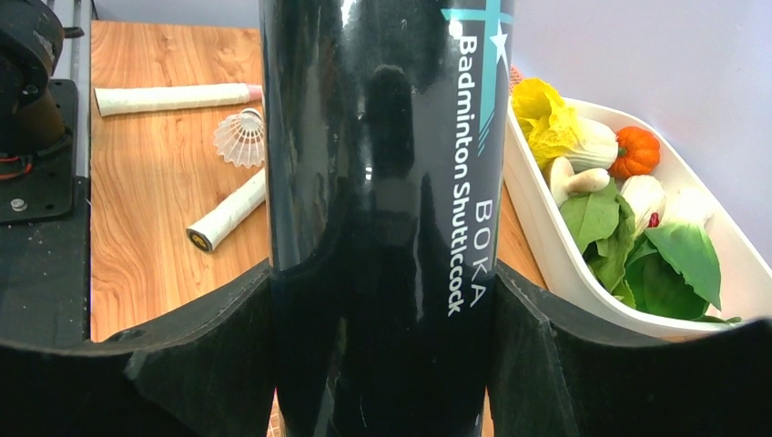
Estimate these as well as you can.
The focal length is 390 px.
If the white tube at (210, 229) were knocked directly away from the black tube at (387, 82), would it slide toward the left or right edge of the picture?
left

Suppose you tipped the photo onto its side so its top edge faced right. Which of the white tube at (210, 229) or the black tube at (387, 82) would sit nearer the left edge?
the white tube

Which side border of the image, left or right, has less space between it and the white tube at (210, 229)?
left

